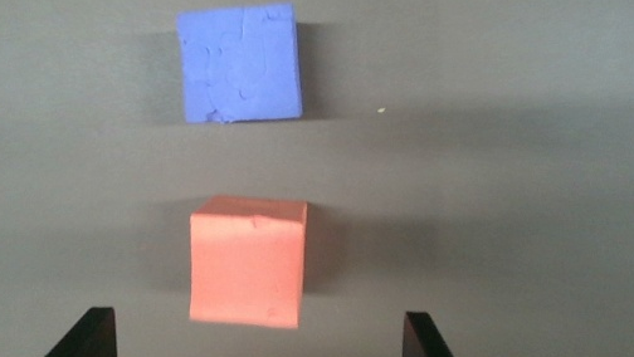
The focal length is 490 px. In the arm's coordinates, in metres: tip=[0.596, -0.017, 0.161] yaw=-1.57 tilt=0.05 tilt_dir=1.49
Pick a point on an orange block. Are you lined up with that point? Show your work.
Orange block: at (248, 260)
Where the gripper would land: (280, 253)
Offset right in the picture ≈ -0.018 m
Offset up in the picture ≈ -0.004 m
Picture right, in the arm's axes = (cos(yaw), sin(yaw)) = (cos(-1.57), sin(-1.57)) = (0.001, -1.000)
Picture up, in the arm's axes = (-sin(yaw), cos(yaw)) = (1.000, 0.001)
Move = offset right × picture right + offset up × picture up = -0.018 × (0.001, -1.000) + (-0.004) × (1.000, 0.001) = (-0.004, 0.018) m
New position = tip + move = (0.596, -0.017) + (-0.004, 0.018) = (0.592, 0.001) m
Length of the move = √((-0.004)² + 0.018²) = 0.018 m
Lined up (within 0.02 m)? 0.018 < 0.02, so yes
